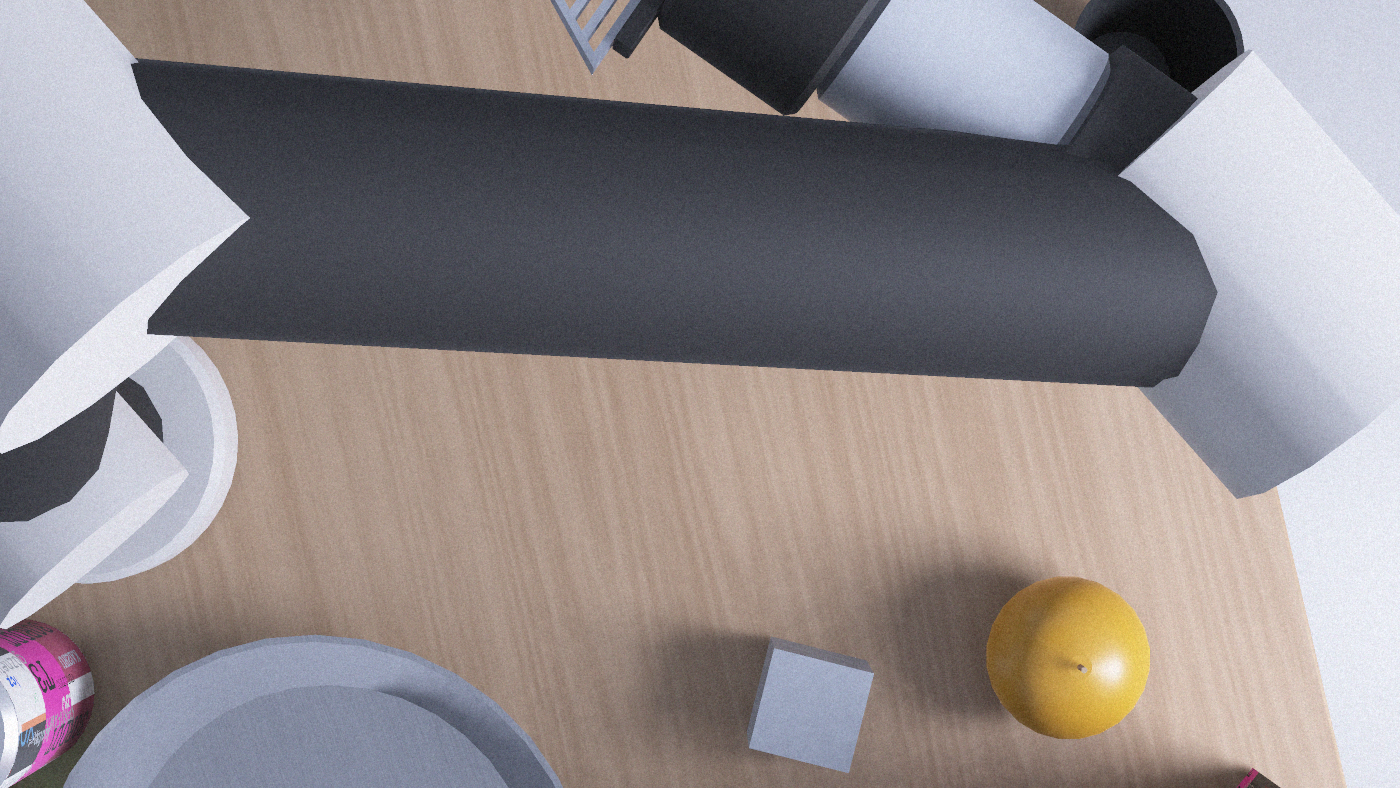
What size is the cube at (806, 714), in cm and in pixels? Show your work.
Physical size ~ 4.8 cm
Opposite edges: (795, 759), (823, 650)
Size in the image = sqrt((823 - 795)**2 + (759 - 650)**2) = 113 px
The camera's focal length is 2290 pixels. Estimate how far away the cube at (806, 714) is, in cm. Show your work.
Depth = focal length * physical size / size in the image = 2290 * 4.8 / 113 = 97.3 cm
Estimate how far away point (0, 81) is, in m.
0.545
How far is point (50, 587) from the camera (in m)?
0.875
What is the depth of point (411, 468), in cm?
101.8
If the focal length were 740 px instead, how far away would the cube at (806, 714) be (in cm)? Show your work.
Depth = focal length * physical size / size in the image = 740 * 4.8 / 113 = 31.4 cm
